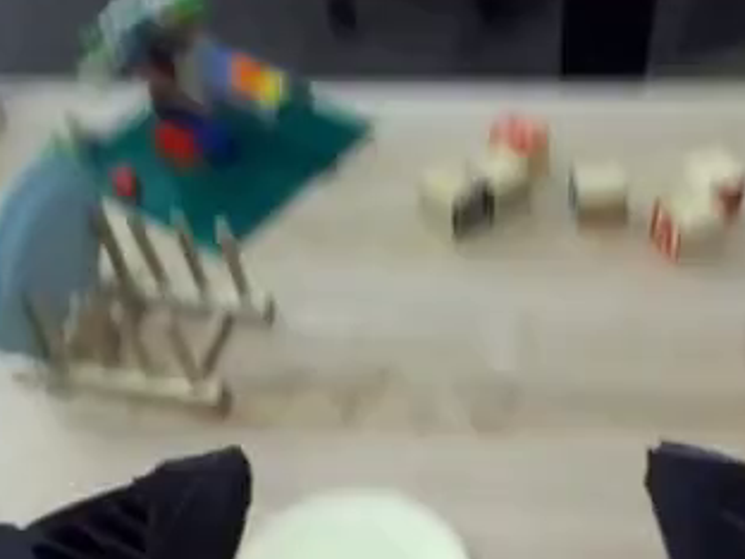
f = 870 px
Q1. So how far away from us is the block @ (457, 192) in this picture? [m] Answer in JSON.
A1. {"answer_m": 0.528}

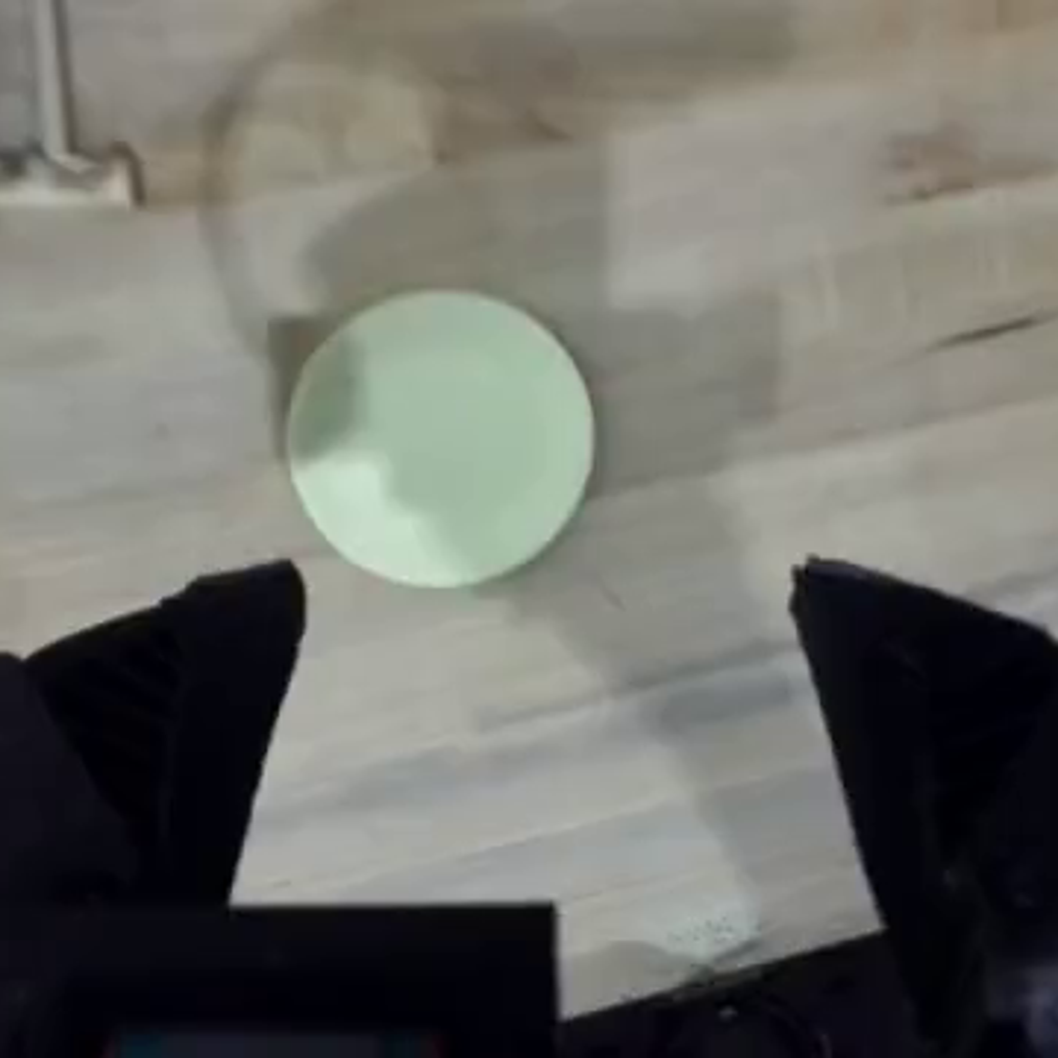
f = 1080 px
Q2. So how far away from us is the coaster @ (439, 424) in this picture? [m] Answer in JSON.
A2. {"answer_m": 0.405}

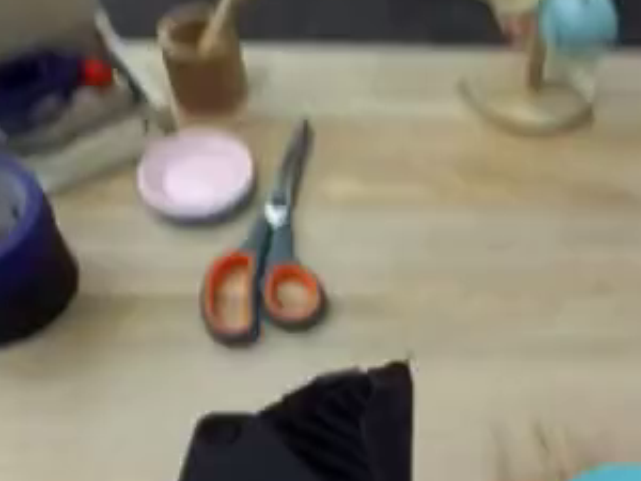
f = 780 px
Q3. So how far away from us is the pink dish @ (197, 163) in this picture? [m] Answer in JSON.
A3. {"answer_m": 0.559}

